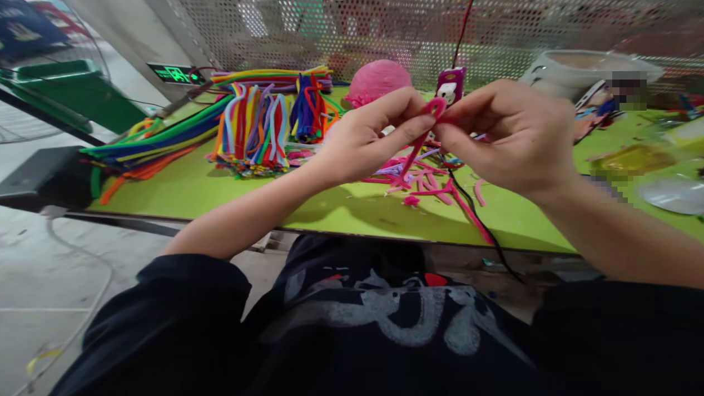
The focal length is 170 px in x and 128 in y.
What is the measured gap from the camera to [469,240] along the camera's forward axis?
24.4 cm

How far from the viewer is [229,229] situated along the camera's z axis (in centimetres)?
18.0

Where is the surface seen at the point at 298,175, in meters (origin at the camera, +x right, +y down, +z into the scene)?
(-0.051, -0.028, 0.167)

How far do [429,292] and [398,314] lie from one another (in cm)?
5.0

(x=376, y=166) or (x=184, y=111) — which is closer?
(x=376, y=166)

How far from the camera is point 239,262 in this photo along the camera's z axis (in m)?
0.881

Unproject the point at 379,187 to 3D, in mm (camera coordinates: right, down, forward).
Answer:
(47, -24, 302)

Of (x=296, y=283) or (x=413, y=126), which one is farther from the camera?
(x=296, y=283)

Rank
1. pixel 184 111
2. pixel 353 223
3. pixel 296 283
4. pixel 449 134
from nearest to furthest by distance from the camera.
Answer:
pixel 449 134, pixel 353 223, pixel 296 283, pixel 184 111

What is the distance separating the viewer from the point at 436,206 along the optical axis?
0.280 metres

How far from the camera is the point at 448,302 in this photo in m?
0.194

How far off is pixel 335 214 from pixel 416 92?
204 mm

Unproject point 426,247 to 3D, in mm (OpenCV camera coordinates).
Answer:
(218, 195, 507)

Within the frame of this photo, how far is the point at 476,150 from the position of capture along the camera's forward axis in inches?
5.21

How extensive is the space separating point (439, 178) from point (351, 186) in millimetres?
163

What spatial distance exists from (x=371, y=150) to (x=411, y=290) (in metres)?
0.213

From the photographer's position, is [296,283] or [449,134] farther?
[296,283]

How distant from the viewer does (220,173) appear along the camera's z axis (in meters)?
0.321

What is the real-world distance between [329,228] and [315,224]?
0.022 meters

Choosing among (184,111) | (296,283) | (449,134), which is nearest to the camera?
(449,134)

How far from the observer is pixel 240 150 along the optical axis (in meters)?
0.292

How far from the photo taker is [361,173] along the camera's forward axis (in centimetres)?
15.5

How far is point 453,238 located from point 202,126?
52.4cm
